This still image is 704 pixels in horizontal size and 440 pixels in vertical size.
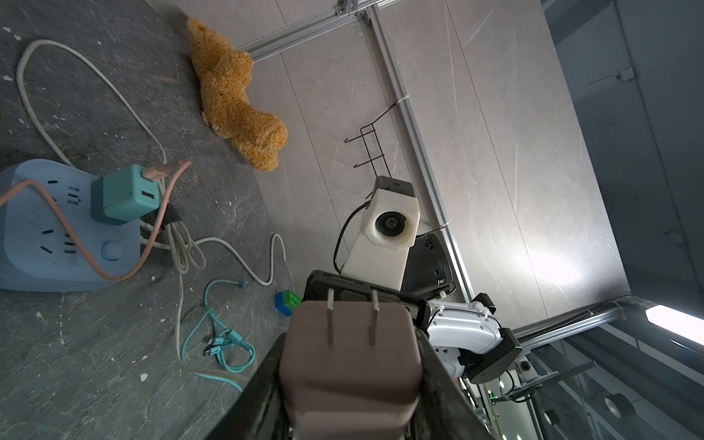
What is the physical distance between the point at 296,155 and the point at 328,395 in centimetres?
72.7

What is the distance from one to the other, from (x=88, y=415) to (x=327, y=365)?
0.894 ft

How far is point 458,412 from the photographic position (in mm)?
62

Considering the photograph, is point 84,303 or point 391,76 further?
point 391,76

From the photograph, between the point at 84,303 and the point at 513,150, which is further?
the point at 513,150

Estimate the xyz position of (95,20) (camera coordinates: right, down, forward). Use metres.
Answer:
(-0.351, -0.244, 0.336)

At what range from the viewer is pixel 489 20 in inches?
27.47

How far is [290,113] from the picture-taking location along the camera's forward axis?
0.74m

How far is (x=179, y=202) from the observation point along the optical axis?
1.254ft

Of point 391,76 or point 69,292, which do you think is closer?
point 69,292

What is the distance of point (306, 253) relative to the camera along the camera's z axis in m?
0.76

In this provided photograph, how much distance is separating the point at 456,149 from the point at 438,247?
548 mm

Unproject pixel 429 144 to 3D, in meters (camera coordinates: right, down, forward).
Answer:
(0.228, -0.180, 0.719)

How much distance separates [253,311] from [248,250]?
121 millimetres

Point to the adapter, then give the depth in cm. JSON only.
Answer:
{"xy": [351, 354], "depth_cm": 7.1}

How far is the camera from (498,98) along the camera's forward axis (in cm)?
70.3

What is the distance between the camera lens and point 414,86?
71.5 cm

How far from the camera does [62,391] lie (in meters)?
0.19
